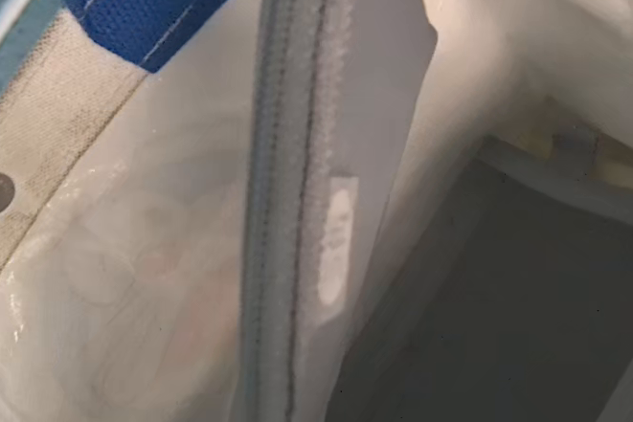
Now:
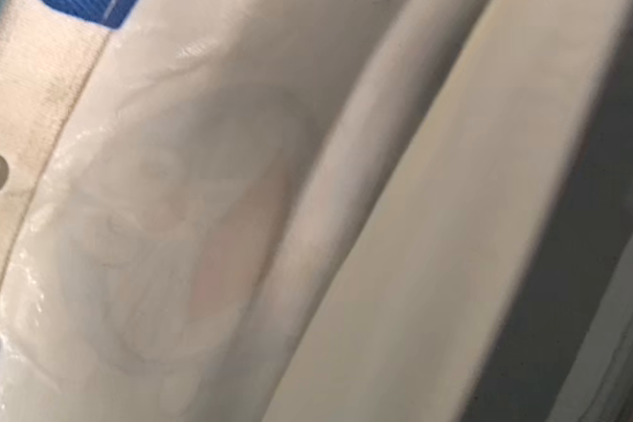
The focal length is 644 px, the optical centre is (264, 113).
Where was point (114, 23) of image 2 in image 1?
[152, 67]
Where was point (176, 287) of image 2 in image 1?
[154, 335]
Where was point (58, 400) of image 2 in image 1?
out of view
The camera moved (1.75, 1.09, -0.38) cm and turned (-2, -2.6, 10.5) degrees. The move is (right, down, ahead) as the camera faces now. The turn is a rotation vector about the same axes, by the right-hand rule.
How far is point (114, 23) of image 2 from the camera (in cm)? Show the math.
Same point in image 1: (152, 67)
Lens distortion: small
Without the rotation = (152, 67) rotated by (2, 2.6, -10.5) degrees = (173, 63)
Disparity in x = 173 - 114 = 59 px
Pixels from centre = 173 - 264 = -91 px
Depth = (focal length * move right - pixels from centre * move ahead) / disparity = (644 * 1.75 - (-91) * (-0.38)) / 59 = (1127 - 34.58) / 59 = 1092.42 / 59 = 18.5 cm
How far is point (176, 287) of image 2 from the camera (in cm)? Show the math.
Same point in image 1: (154, 335)
Lens distortion: small, but non-square pixels can throw off triangulation
Depth ~ 24.2 cm
